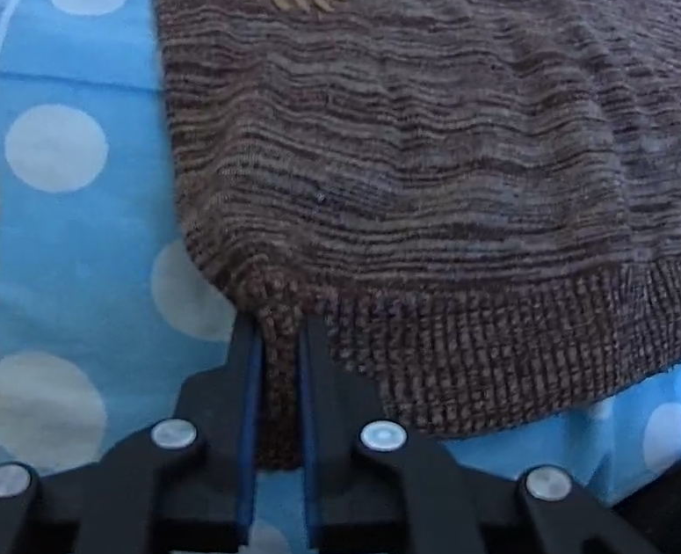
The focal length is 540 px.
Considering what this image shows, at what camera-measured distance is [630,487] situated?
0.168m

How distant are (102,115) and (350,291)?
0.286 feet

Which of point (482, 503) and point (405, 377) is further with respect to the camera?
point (405, 377)

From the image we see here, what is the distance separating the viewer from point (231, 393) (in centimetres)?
9.0

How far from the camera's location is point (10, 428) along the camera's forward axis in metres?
0.106

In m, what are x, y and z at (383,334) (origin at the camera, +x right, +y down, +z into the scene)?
(0.011, 0.015, 0.137)

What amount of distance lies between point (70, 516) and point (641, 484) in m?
0.191

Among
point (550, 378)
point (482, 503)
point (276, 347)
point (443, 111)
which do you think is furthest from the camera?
point (443, 111)

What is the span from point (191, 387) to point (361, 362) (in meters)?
0.052

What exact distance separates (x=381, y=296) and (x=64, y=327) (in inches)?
3.16

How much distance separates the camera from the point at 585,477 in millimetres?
157

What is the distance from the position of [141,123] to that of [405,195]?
8.0 cm

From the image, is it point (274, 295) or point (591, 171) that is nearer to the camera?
point (274, 295)

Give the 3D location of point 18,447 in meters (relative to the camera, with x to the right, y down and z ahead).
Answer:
(-0.073, 0.043, 0.106)

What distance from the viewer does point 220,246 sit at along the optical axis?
0.129 meters

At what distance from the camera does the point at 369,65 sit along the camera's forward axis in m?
0.174

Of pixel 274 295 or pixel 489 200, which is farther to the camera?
pixel 489 200

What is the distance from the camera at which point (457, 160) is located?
0.549 ft

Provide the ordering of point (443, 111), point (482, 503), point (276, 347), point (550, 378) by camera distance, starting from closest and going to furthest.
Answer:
point (482, 503), point (276, 347), point (550, 378), point (443, 111)

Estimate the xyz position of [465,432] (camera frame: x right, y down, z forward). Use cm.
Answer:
(3.4, 4.3, 14.0)

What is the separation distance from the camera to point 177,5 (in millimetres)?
162

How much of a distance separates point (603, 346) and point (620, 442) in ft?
0.132

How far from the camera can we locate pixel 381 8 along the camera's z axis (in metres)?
0.189
